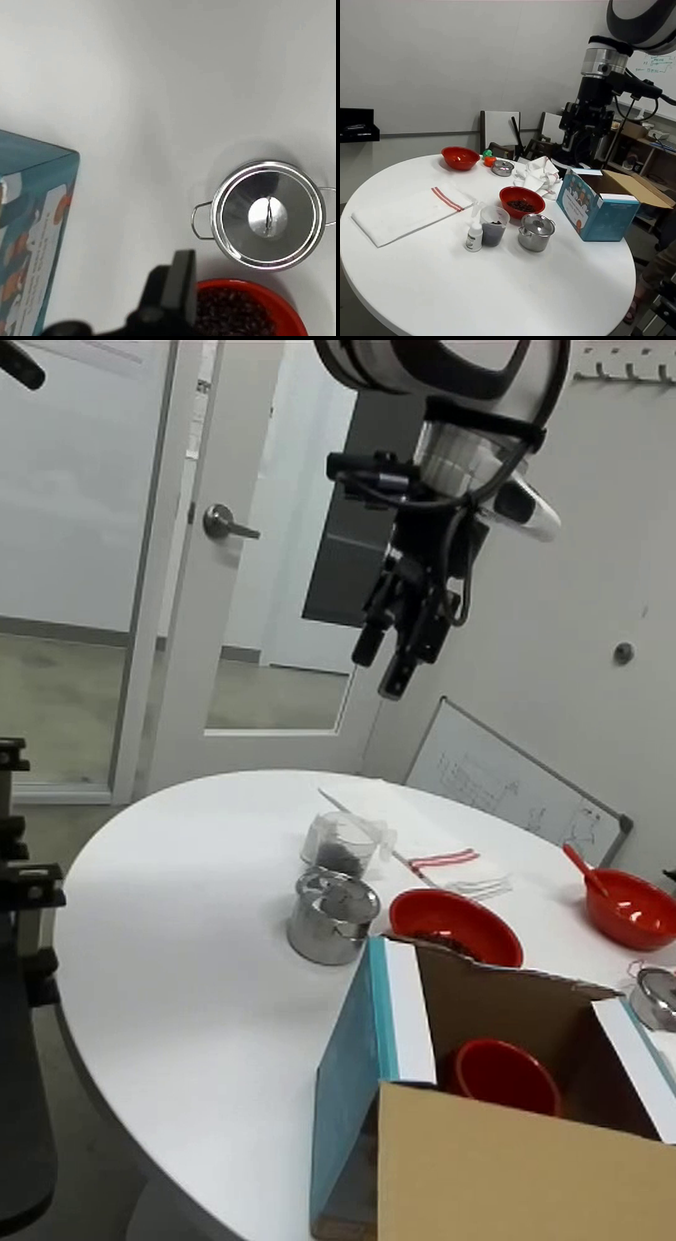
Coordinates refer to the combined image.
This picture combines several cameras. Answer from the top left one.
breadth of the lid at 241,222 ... 96 mm
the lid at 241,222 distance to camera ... 427 mm
